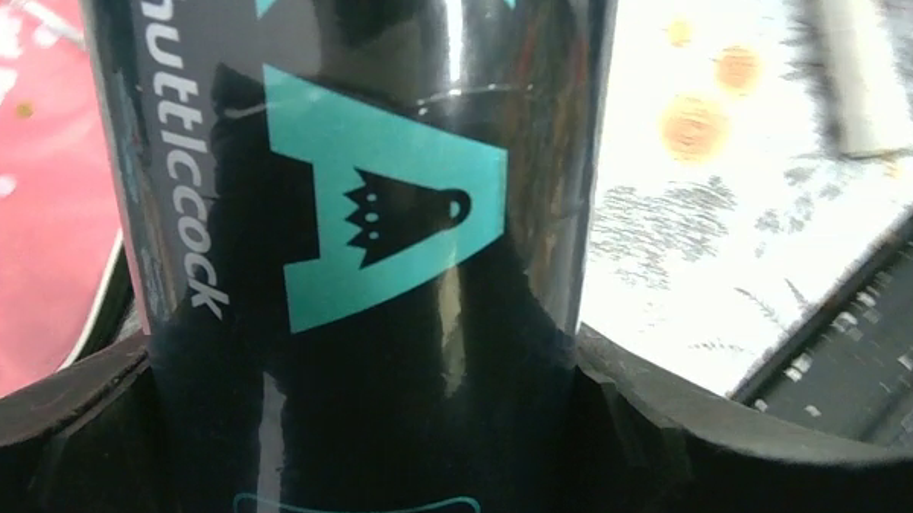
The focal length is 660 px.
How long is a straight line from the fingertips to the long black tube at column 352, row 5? 10.1 centimeters
